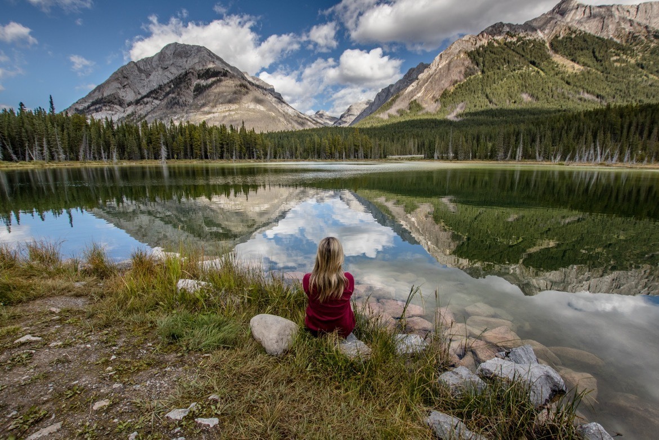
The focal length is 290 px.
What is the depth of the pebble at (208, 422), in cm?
327.3
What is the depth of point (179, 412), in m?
3.352
